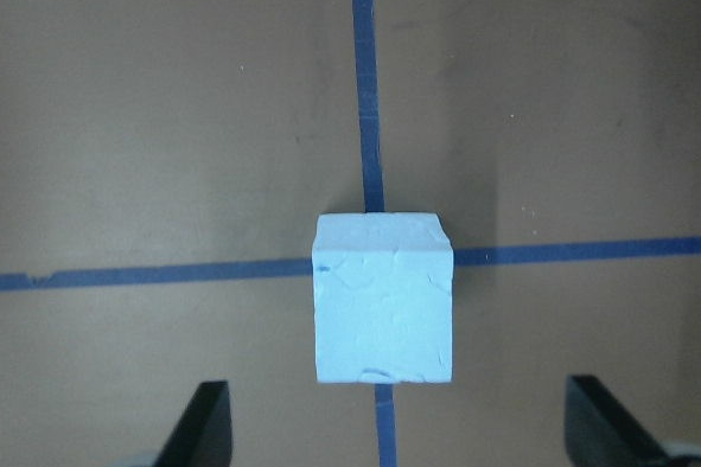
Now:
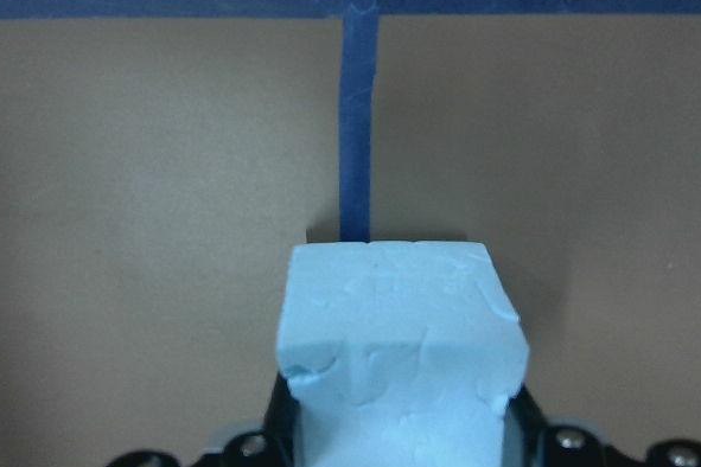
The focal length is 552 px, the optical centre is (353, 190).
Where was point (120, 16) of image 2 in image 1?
out of view
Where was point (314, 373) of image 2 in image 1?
moved
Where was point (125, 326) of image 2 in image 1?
out of view
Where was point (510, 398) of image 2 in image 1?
on the gripper
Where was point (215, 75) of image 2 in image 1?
out of view
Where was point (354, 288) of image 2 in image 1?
moved
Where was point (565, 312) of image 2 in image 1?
[87, 442]
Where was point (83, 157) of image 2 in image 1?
out of view
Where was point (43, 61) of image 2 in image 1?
out of view
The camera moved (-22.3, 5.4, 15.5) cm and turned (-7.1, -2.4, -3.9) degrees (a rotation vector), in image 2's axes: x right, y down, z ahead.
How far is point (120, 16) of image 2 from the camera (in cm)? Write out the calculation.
In image 1: out of view, so can't triangulate
Estimated depth ~ 16.5 cm
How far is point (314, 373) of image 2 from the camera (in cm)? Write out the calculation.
In image 1: it moved, so can't triangulate
Estimated depth ~ 12.9 cm
